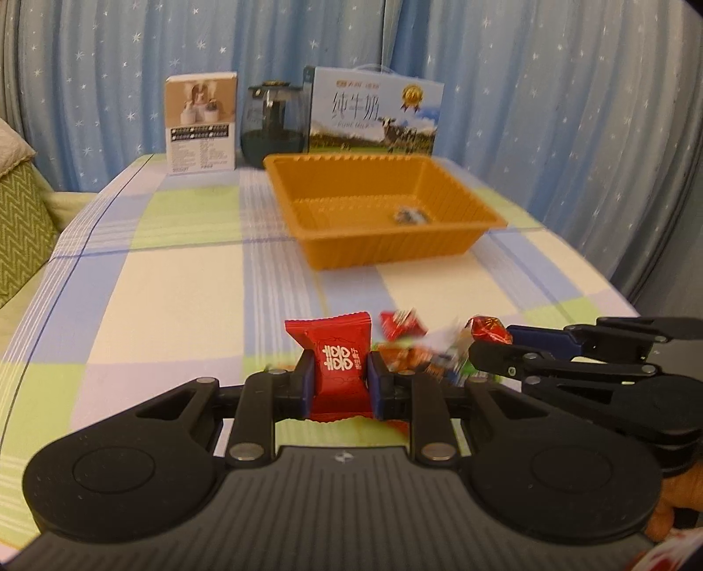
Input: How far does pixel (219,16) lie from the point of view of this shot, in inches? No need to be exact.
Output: Estimated at 25 in.
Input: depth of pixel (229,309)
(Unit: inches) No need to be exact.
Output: 12 in, roughly.
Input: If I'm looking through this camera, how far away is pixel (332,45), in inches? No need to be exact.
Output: 27 in from the camera.
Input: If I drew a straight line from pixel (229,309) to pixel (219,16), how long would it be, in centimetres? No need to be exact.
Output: 85 cm or so.
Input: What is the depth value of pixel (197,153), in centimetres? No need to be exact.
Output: 54 cm, roughly.
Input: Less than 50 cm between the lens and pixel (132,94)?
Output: no
